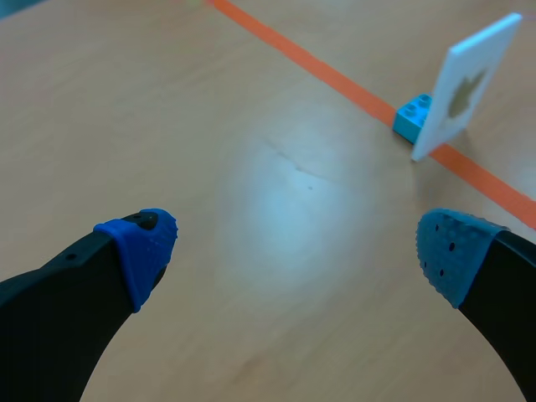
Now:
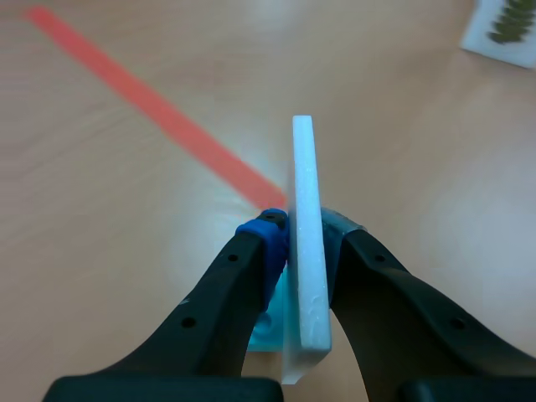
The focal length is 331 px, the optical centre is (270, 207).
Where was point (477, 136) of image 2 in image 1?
[520, 55]
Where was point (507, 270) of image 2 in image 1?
[525, 138]
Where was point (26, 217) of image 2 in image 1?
[206, 102]
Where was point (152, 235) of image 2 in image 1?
[284, 112]
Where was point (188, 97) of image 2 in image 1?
[298, 32]
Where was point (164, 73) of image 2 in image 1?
[279, 16]
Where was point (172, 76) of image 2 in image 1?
[285, 18]
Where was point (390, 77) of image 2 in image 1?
[453, 14]
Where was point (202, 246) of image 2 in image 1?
[316, 119]
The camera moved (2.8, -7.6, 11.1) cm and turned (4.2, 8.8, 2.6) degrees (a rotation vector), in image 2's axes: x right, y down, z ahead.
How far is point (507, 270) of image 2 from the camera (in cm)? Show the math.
In image 1: (525, 138)
Lens distortion: small
With the camera's turn undone = (525, 138) rotated by (-4.2, -8.8, -2.6) degrees = (447, 159)
Disparity in y = 159 - 270 = -111 px
Pixels from centre = 159 - 207 = -48 px
Depth = (focal length * move down - pixels from centre * move ahead) / disparity = (331 * (-7.6) - (-48) * 11.1) / (-111) = (-2515.6 - (-532.8)) / (-111) = -1982.8 / (-111) = 17.9 cm
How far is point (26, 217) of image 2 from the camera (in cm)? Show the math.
In image 1: (206, 102)
Lens distortion: small
With the camera's turn undone = (206, 102) rotated by (-4.2, -8.8, -2.6) degrees = (149, 128)
Disparity in x = 149 - 26 = 123 px
Pixels from centre = 149 - 270 = -121 px
Depth = (focal length * move right - pixels from centre * move ahead) / disparity = (331 * 2.8 - (-121) * 11.1) / 123 = (926.8 - (-1343.1)) / 123 = 2269.9 / 123 = 18.5 cm
